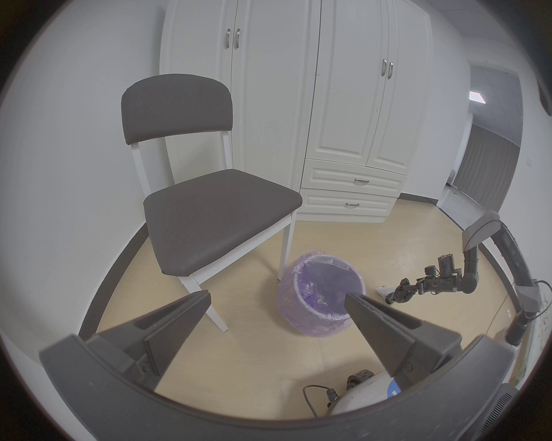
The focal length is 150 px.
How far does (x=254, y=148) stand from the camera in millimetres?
744

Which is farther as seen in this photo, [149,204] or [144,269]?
[144,269]

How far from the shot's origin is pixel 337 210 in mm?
1016

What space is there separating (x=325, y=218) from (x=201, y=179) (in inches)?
34.49

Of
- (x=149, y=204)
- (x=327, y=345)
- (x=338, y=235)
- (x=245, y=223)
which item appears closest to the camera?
(x=245, y=223)

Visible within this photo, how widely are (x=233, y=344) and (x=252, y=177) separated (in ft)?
2.022

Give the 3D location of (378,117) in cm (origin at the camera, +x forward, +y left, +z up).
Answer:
(62.9, -58.0, 58.8)

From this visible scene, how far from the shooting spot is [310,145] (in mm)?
742

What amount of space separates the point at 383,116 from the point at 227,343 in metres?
1.326

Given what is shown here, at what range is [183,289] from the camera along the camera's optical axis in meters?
0.582

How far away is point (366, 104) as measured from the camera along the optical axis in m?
0.594

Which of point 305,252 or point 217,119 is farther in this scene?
point 305,252

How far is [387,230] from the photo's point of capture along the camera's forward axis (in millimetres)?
1041

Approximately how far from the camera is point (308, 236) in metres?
0.942

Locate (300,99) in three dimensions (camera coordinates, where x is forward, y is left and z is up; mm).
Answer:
(597, -120, 595)

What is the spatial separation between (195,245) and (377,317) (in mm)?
269

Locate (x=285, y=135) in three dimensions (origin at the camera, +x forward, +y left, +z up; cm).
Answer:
(71.0, -4.9, 44.4)

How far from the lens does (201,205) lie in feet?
1.146

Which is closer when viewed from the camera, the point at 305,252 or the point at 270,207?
the point at 270,207

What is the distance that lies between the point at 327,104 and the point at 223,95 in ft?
1.659

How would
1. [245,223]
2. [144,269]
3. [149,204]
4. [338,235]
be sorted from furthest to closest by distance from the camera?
[338,235], [144,269], [149,204], [245,223]

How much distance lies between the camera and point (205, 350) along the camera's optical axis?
1.308 feet

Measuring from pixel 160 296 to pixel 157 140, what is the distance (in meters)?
0.982
